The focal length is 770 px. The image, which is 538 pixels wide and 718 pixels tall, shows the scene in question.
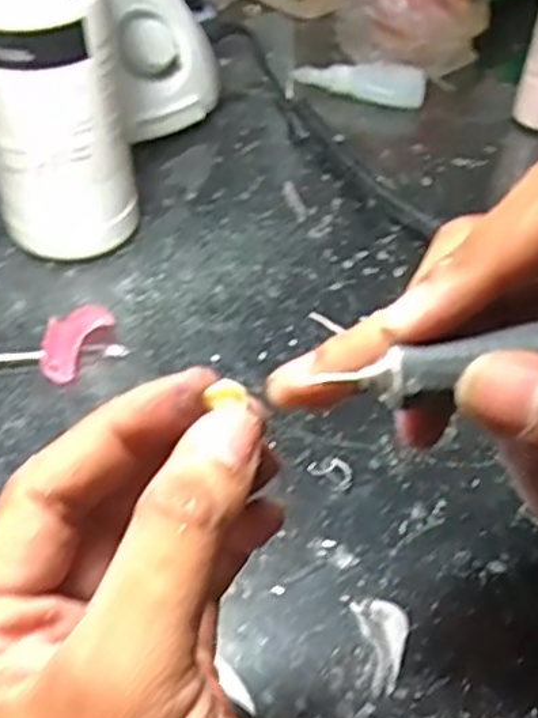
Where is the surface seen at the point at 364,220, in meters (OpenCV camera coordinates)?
(0.055, -0.079, 0.448)

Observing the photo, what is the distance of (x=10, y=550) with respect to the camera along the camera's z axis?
6.81 inches

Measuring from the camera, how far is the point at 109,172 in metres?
0.390

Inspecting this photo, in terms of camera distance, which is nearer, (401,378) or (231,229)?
(401,378)

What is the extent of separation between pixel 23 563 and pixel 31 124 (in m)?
0.241

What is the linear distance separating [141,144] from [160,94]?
0.104ft

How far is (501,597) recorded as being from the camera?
11.07 inches

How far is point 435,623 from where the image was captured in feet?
0.897

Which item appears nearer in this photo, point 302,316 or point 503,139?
point 302,316

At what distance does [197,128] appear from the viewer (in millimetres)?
509

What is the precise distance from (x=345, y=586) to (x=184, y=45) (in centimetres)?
34.6

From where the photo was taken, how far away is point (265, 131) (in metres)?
0.517

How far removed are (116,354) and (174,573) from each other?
0.224 m

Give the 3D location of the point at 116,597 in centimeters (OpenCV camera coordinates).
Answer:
(-3.0, 4.6, 14.8)

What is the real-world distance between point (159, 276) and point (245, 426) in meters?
0.241

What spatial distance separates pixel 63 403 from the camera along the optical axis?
13.58 inches

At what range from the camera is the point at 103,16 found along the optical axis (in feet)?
1.150

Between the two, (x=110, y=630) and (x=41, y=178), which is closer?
(x=110, y=630)

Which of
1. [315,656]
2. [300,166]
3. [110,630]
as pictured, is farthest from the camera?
[300,166]

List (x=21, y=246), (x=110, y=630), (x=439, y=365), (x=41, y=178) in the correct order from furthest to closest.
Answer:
(x=21, y=246) → (x=41, y=178) → (x=439, y=365) → (x=110, y=630)

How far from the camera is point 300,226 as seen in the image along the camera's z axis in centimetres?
44.0

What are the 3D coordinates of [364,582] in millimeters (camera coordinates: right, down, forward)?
(36, 84, 284)

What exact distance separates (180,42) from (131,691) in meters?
0.422
